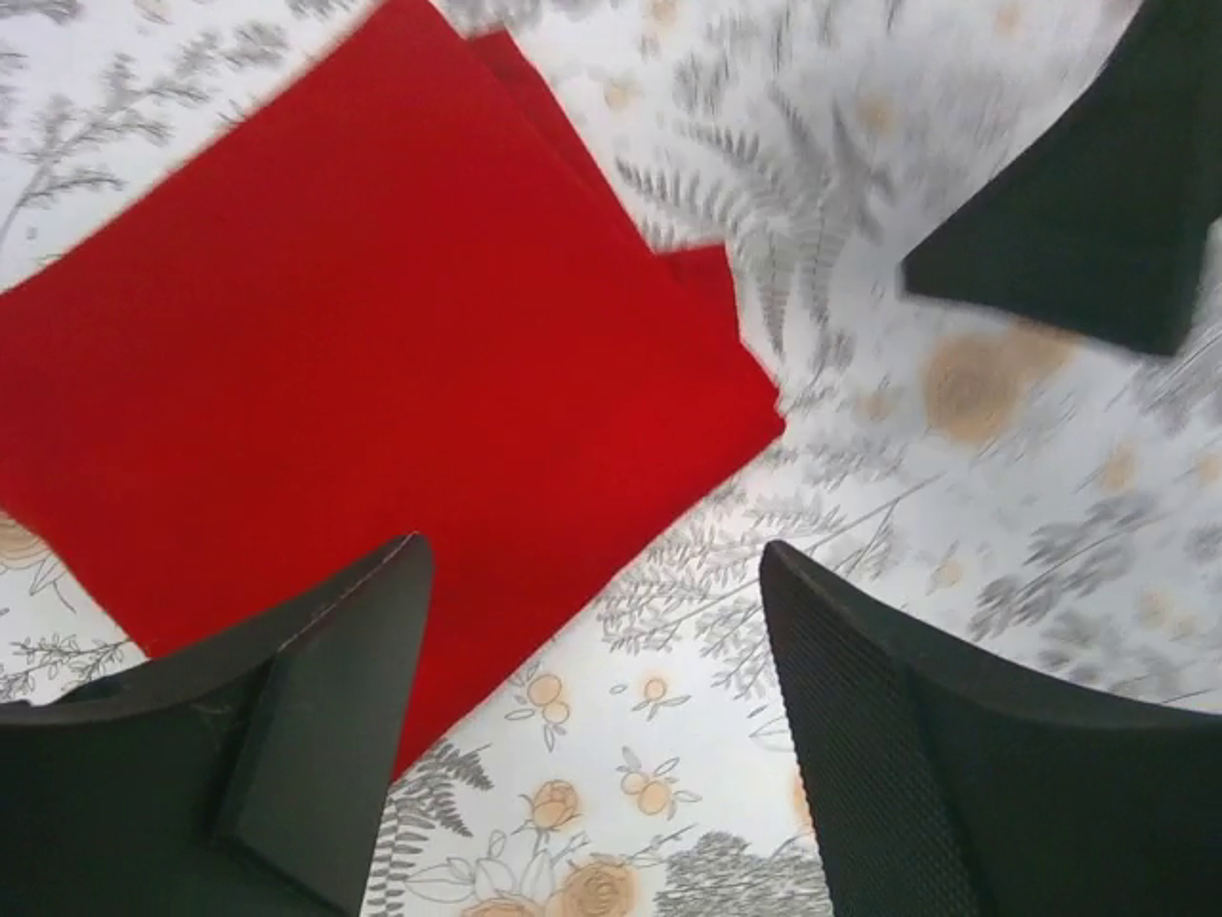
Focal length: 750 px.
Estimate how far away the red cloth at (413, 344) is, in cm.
26.2
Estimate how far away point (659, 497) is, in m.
0.273
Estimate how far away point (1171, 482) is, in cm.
32.8
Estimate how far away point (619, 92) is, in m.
0.294
